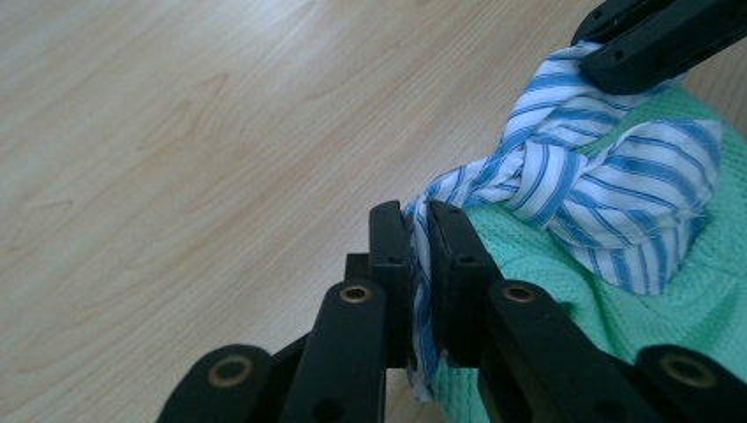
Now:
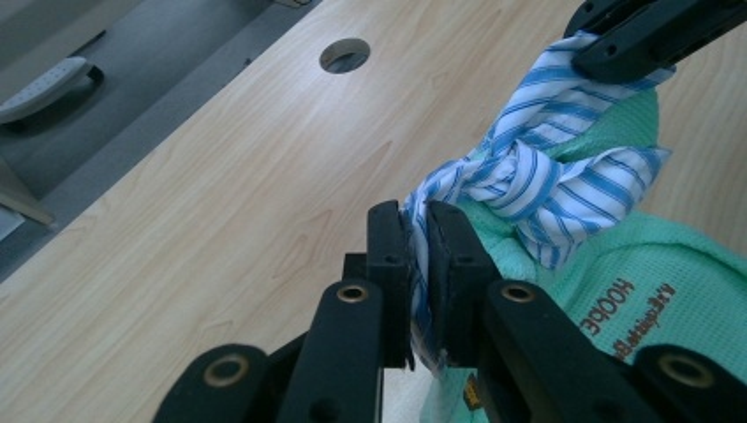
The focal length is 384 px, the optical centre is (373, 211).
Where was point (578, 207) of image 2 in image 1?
moved
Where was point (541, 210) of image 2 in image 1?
moved
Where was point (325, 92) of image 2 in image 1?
out of view
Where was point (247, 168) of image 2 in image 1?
[121, 17]
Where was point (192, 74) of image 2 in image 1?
out of view
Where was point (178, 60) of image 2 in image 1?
out of view
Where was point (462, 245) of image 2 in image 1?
on the gripper
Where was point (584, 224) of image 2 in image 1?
moved
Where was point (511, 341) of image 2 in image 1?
on the gripper
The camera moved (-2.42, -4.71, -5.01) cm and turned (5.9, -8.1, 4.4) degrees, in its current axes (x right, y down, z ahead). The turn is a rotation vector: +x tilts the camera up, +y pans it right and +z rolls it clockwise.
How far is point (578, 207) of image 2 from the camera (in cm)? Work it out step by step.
Match in image 1: it moved, so can't triangulate
Depth ~ 10.5 cm
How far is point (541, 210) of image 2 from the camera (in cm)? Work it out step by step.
Match in image 1: it moved, so can't triangulate
Depth ~ 10.5 cm
